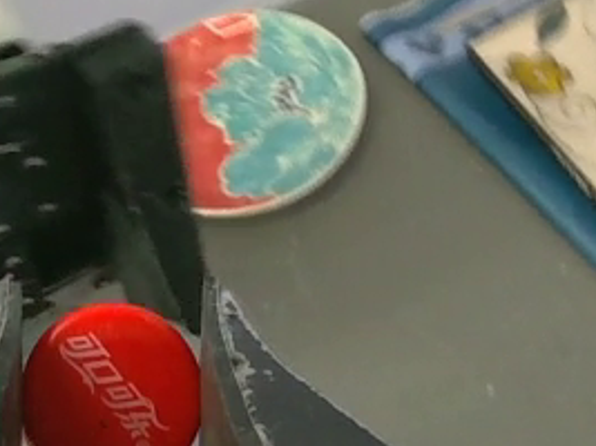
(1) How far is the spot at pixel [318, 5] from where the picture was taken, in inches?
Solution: 32.5
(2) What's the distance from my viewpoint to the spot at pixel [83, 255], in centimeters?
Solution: 25.1
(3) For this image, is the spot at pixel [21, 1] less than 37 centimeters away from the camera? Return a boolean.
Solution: false
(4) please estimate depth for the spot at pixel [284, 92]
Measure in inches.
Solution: 30.1
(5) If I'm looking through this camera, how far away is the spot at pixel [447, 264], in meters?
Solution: 0.673
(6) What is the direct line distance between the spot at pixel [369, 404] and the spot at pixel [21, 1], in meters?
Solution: 0.474
